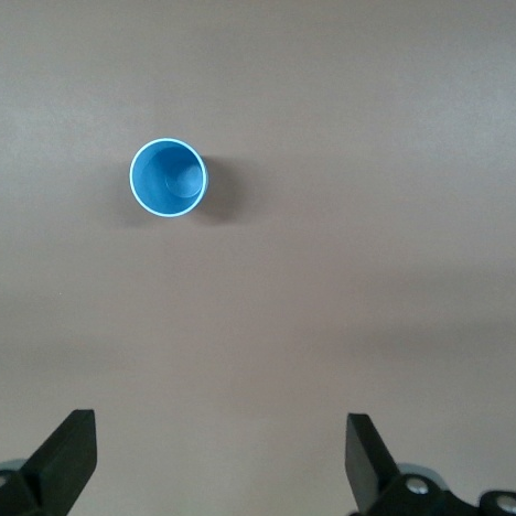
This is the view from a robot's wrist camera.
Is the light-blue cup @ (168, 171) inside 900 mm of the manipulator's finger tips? yes
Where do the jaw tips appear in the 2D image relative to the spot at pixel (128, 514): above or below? above
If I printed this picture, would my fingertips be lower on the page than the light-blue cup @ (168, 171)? yes
